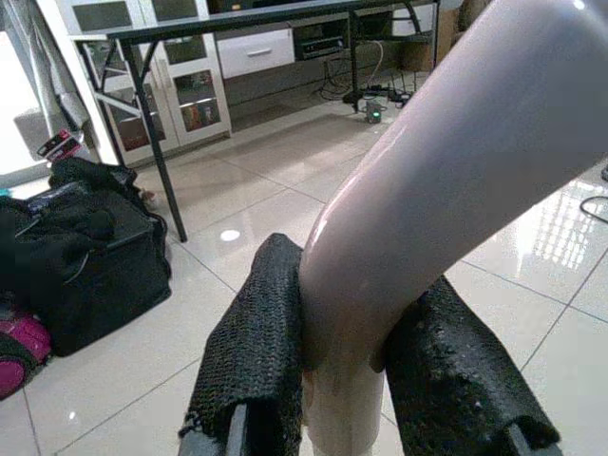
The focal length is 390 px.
For this image, is the point at 533,234 less than 91 centimetres away from the camera? True or false? -> false
If I'm looking through this camera, how far away is the point at 130,74 (centimeters)? -> 104.4
Tell me if the point at 143,289 is beyond 200 centimetres from the camera. True or false? -> false
